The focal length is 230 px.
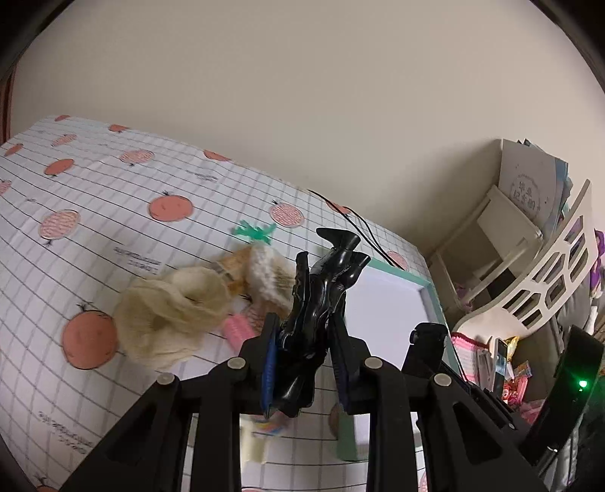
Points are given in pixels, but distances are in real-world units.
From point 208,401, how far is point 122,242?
261 mm

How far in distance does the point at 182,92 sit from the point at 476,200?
2.633 ft

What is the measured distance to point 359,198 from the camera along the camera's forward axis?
1.763ft

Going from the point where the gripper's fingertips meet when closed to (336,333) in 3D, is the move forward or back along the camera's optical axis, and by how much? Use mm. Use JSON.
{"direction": "back", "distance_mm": 36}

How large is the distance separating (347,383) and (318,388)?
18.1 centimetres

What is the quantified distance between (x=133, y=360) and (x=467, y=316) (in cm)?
54.2

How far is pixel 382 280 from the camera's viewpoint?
0.395m

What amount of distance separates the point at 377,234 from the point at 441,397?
1.595ft

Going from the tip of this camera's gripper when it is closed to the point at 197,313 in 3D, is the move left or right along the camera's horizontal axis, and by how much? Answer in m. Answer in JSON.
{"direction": "left", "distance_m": 0.087}

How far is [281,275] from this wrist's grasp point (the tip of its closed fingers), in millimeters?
121

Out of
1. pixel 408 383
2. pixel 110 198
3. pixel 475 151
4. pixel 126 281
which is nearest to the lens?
pixel 408 383

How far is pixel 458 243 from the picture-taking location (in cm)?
58.9

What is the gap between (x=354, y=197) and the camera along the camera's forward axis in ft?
1.760

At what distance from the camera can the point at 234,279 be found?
9.37 inches

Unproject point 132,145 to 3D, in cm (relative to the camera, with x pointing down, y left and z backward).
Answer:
(-23.8, 34.9, -34.2)

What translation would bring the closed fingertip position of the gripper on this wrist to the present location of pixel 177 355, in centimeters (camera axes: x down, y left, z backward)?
(4.2, 10.0, -2.8)

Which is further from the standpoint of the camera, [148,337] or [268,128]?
[268,128]

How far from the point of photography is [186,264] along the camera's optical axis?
9.86 inches

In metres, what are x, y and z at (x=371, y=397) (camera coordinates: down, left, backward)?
(0.044, -0.023, -0.064)

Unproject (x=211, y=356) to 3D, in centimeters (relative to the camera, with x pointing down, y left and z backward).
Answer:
(9.2, 8.7, -19.8)

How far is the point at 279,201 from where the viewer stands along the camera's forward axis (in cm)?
42.1

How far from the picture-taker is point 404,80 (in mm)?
343

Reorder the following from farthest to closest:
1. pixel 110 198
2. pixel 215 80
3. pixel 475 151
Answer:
1. pixel 475 151
2. pixel 215 80
3. pixel 110 198

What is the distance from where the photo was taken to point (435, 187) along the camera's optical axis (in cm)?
50.2

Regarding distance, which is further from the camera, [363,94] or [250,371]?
[363,94]

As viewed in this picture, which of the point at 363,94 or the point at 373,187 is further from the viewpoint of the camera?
the point at 373,187

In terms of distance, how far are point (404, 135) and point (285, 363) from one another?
1.703 ft
